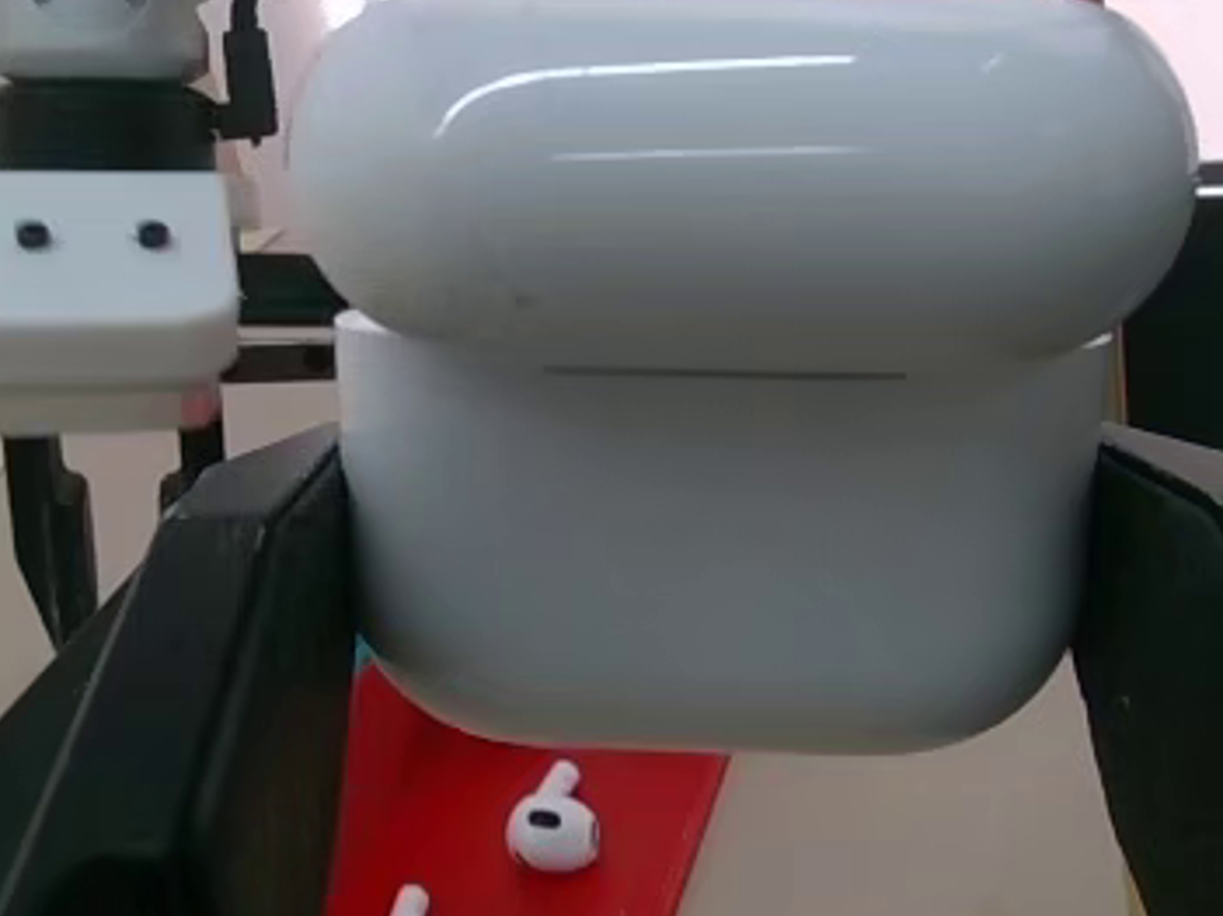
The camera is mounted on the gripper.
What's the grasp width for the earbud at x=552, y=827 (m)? Roughly 0.016 meters
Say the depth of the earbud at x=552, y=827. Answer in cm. Roughly 25.7 centimeters
